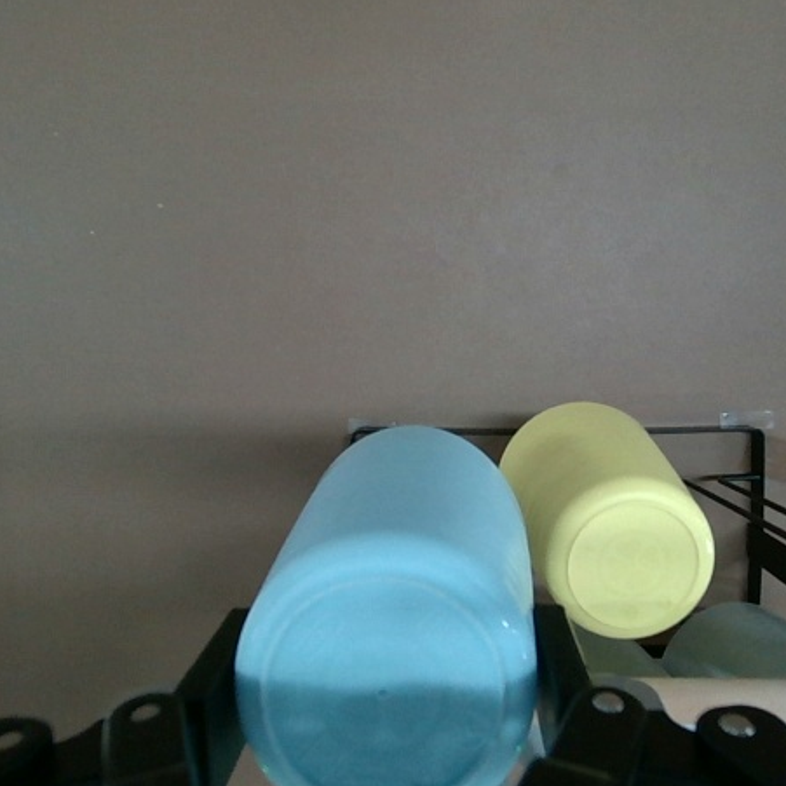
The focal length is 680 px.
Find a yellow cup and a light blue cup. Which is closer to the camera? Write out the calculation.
Yellow cup: at (619, 534), depth ≈ 21.9 cm
Light blue cup: at (387, 659), depth ≈ 12.3 cm
Compare the depths: 12.3 < 21.9
Answer: light blue cup
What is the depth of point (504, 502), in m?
0.181
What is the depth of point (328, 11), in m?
0.363
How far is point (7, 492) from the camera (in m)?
0.380
